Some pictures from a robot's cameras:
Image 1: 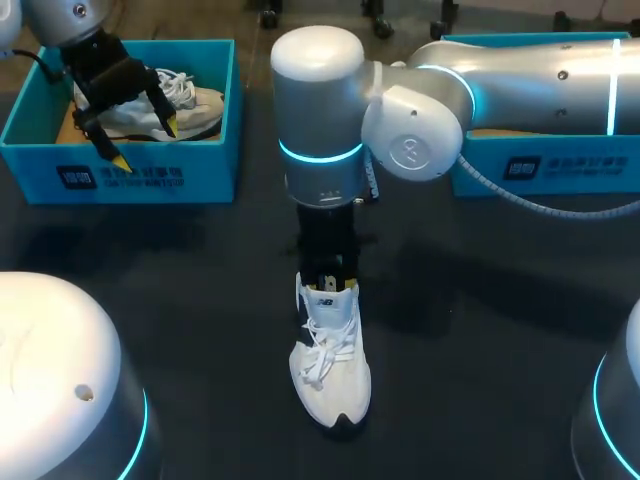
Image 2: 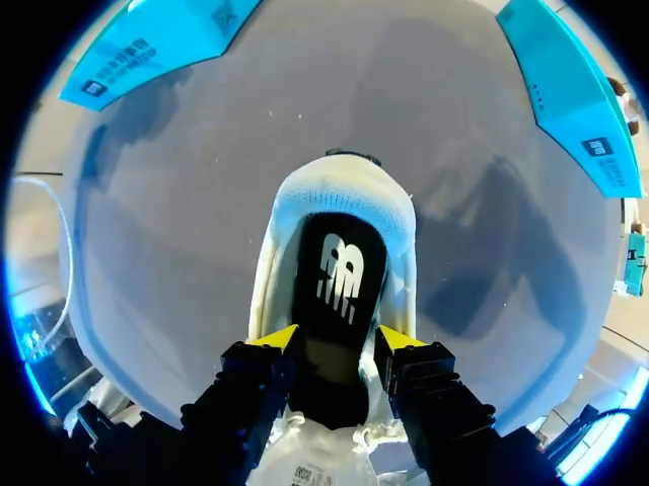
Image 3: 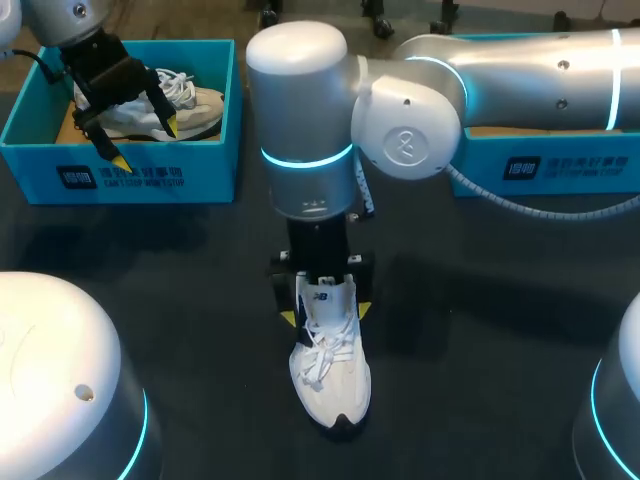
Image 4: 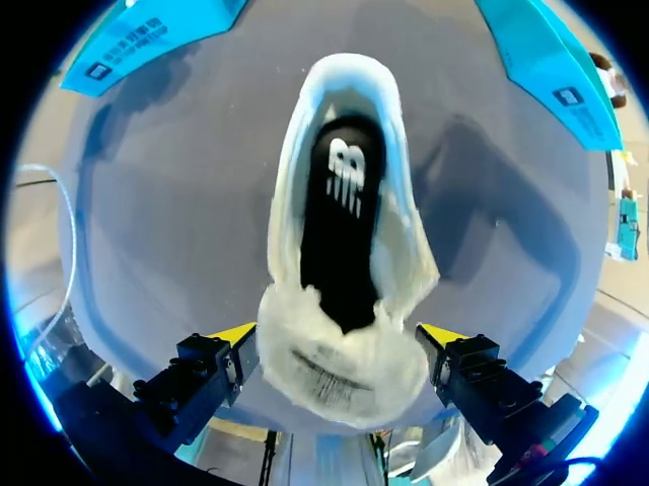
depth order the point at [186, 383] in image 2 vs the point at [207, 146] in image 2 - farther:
The point at [186, 383] in image 2.
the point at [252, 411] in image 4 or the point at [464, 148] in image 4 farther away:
The point at [252, 411] in image 4.
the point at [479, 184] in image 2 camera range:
16.8 cm.
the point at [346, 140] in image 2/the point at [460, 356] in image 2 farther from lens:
The point at [460, 356] in image 2.
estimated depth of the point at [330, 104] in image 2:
15.6 cm.
